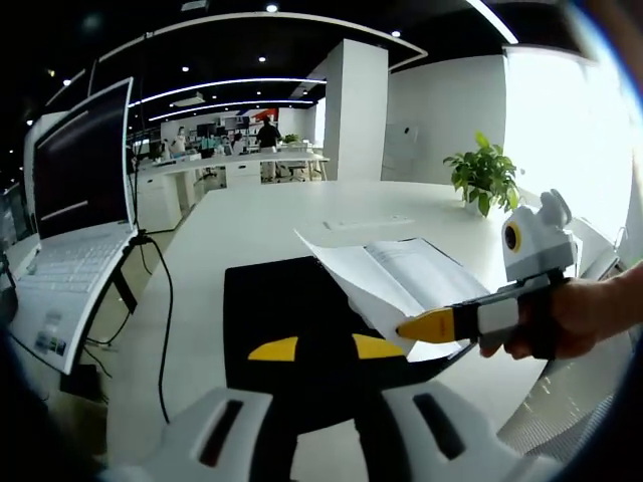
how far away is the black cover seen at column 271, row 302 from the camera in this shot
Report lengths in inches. 12.5 in
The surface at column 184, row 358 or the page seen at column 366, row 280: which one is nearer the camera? The surface at column 184, row 358
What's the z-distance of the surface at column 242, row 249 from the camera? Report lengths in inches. 18.2 in
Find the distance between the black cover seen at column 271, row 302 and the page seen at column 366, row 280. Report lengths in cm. 16.5 cm
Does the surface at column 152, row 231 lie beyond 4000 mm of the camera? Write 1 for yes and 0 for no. 0
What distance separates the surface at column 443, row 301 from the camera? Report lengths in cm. 30.7 cm
